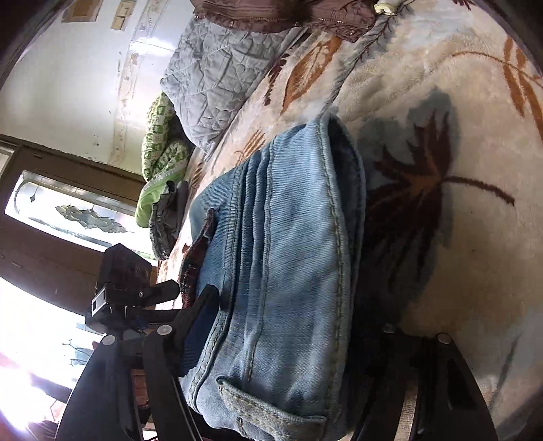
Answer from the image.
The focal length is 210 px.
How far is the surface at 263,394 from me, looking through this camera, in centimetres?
about 7 cm
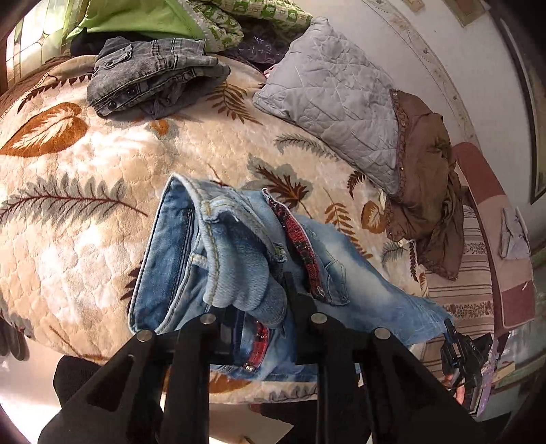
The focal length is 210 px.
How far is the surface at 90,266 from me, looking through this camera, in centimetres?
about 16 cm
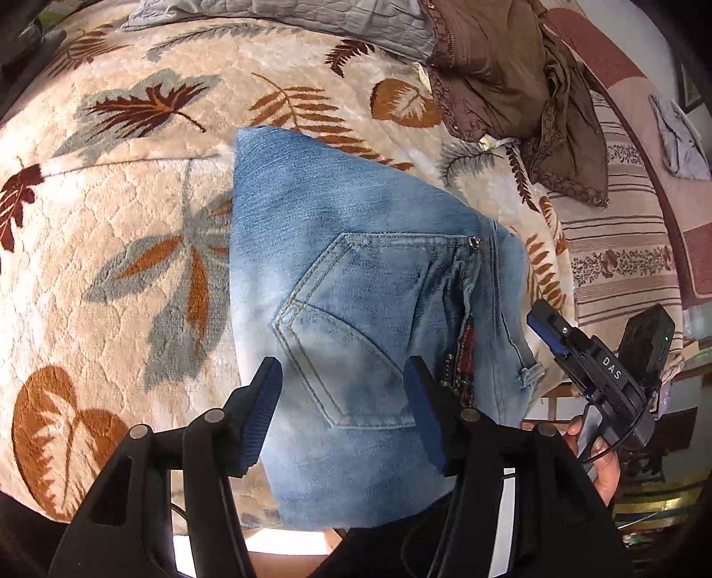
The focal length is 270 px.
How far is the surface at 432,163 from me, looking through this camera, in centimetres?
about 29 cm
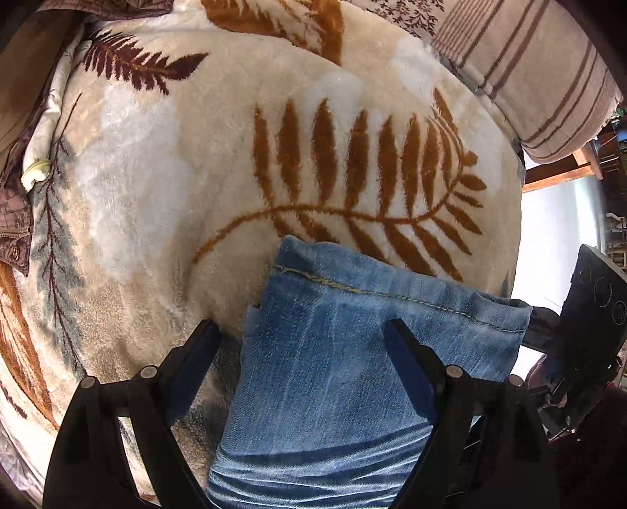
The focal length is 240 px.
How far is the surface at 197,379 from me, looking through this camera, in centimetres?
about 8 cm
